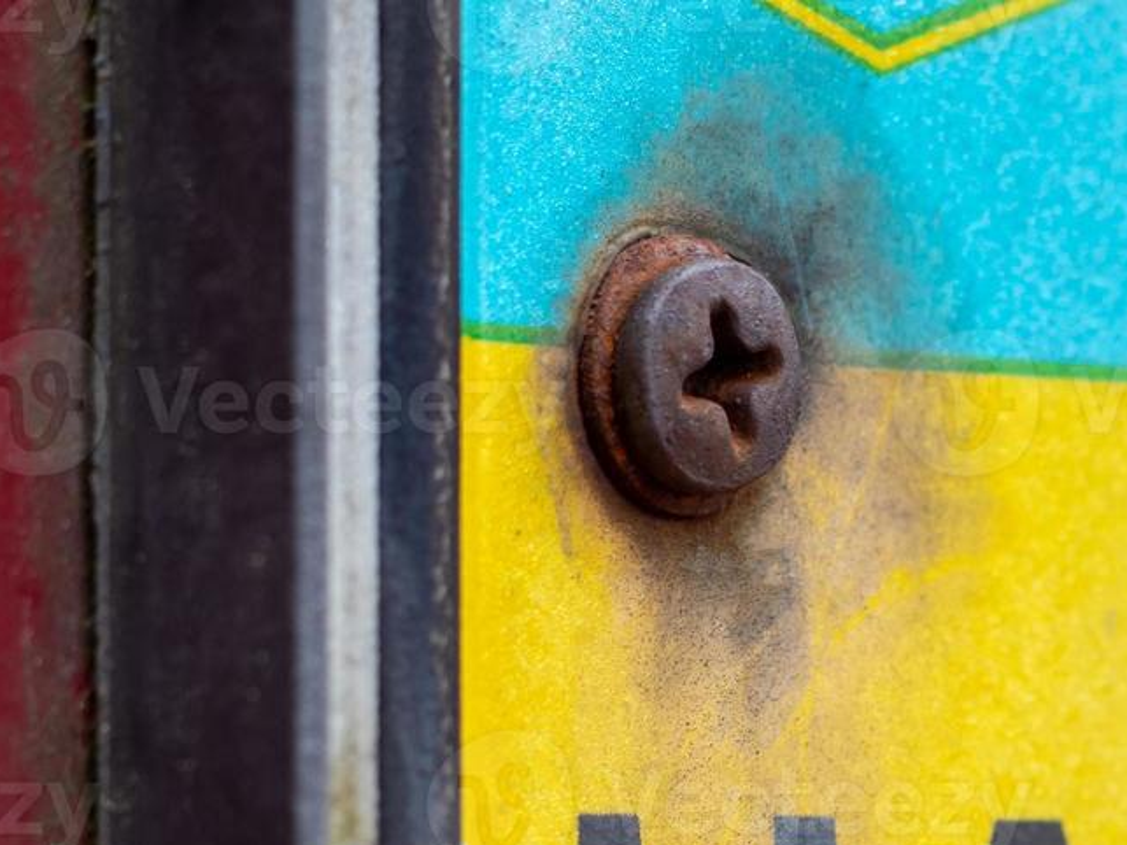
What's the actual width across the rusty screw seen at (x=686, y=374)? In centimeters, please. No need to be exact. 1 cm or so.
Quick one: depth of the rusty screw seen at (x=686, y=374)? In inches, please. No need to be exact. Maybe 7 in.
